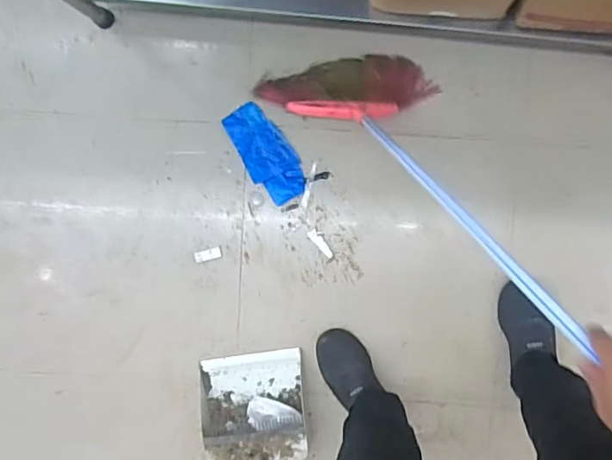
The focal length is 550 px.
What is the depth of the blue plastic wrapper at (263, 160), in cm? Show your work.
Opposite edges: (233, 110), (297, 199)
Real size ~ 22.6 cm
Size in pixels = sqrt((297 - 233)**2 + (199 - 110)**2) = 110 px
Distance from the camera = focal length * real size / size in pixels = 550 * 22.6 / 110 = 113.0 cm
